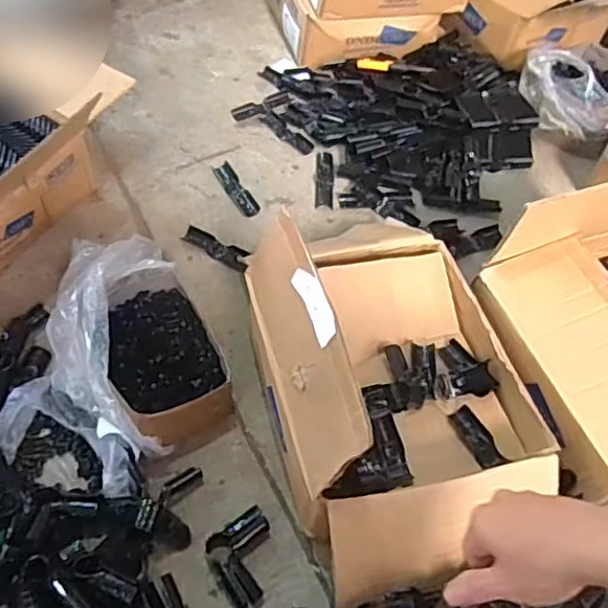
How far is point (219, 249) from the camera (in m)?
1.030
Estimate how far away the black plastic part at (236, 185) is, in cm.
112.1
